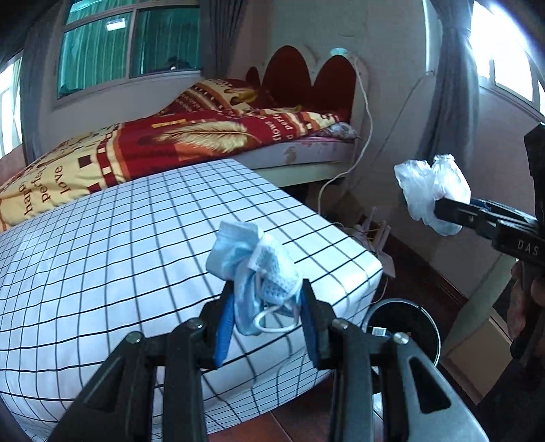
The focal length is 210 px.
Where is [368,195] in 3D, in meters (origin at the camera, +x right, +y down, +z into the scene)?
(0.560, -0.202, 1.031)

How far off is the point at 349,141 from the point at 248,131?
1.840ft

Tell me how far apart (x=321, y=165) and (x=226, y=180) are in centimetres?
59.5

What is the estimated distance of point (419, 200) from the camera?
5.38 inches

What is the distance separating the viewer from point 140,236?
0.299 meters

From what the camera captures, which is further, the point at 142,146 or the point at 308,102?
the point at 308,102

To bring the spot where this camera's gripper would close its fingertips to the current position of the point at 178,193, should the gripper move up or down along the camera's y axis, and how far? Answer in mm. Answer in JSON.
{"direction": "up", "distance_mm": 117}

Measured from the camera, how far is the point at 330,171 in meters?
0.977

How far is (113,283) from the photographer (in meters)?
0.216

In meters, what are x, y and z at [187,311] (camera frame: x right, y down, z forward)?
(-0.084, 0.085, 0.201)

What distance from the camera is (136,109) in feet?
4.510

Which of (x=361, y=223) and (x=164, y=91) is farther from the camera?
(x=164, y=91)

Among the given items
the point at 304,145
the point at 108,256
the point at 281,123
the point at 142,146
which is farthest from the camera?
the point at 304,145

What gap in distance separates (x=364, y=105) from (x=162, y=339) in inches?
45.44

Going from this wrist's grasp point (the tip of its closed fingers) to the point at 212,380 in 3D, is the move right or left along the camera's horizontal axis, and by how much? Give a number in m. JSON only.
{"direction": "left", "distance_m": 0.050}

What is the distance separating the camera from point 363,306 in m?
0.284

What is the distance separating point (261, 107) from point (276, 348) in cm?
146.2

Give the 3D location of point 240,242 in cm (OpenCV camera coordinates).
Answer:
(-1.5, 0.6, 12.2)

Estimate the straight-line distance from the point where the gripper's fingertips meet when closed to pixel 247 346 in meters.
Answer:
0.088

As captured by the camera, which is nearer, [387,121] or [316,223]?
[316,223]

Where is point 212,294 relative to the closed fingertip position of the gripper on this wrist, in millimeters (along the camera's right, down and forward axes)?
(-60, 35, 91)

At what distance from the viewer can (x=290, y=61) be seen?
3.638 feet

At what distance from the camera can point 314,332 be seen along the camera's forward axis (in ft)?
0.247

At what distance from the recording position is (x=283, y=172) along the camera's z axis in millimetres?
832

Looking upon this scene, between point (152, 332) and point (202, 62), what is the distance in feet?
7.098

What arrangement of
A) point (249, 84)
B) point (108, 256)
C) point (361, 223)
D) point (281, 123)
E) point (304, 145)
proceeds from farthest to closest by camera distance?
1. point (249, 84)
2. point (361, 223)
3. point (304, 145)
4. point (281, 123)
5. point (108, 256)

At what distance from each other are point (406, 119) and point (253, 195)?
0.851m
